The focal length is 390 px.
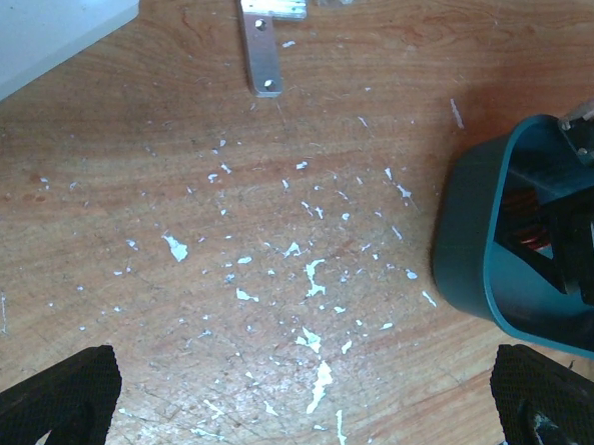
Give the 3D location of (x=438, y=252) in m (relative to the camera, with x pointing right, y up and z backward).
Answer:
(0.111, -0.024, -0.305)

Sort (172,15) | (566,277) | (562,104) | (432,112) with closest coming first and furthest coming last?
(172,15) → (566,277) → (432,112) → (562,104)

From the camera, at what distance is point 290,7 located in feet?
0.86

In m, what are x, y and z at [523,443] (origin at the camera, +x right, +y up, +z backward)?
(0.048, -0.047, -0.080)

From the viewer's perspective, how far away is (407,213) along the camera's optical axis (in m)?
0.31

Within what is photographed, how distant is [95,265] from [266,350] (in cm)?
11.9

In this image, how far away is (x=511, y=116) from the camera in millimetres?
359

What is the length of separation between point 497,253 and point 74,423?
1.128ft

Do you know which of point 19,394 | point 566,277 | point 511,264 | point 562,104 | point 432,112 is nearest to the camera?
point 19,394

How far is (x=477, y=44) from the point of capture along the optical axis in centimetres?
34.5

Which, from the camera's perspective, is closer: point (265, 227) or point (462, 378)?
point (265, 227)

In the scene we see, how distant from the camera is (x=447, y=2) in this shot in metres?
0.33

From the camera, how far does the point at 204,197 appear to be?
24.7cm

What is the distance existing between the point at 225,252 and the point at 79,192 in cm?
9.0

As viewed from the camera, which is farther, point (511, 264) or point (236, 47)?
point (511, 264)

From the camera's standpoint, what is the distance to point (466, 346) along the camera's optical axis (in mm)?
329

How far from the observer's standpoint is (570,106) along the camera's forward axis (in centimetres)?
39.6

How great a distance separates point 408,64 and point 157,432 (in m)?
0.32

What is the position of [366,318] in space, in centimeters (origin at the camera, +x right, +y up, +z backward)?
(5.2, -7.2, -29.1)

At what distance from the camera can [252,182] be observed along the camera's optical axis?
0.26m

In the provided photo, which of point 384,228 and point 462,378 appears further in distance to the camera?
point 462,378

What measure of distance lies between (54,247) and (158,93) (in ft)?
0.35

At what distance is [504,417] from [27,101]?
254 millimetres
